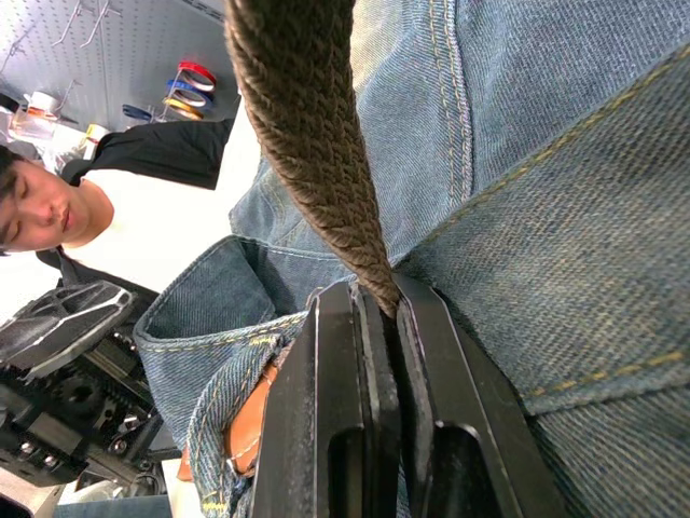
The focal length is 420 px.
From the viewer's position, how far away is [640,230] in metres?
0.07

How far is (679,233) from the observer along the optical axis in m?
0.06

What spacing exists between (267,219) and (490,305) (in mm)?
157

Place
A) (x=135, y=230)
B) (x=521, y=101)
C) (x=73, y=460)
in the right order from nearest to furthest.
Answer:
(x=521, y=101) → (x=73, y=460) → (x=135, y=230)

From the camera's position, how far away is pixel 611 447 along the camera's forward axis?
2.41 inches

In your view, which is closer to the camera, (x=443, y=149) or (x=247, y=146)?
(x=443, y=149)

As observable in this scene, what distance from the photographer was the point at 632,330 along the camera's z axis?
0.204 ft

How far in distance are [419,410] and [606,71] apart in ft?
0.26

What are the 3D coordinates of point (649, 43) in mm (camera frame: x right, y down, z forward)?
(58, -40, 78)

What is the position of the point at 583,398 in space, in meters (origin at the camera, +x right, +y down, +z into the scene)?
(0.038, 0.023, 0.065)

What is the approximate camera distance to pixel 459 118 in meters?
0.11

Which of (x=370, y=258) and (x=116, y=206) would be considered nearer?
(x=370, y=258)

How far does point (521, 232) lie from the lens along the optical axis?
0.08 m

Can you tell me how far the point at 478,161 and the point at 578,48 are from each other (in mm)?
32

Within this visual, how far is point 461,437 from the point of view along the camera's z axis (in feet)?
0.18

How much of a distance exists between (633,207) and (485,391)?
0.125 feet

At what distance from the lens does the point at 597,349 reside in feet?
0.21
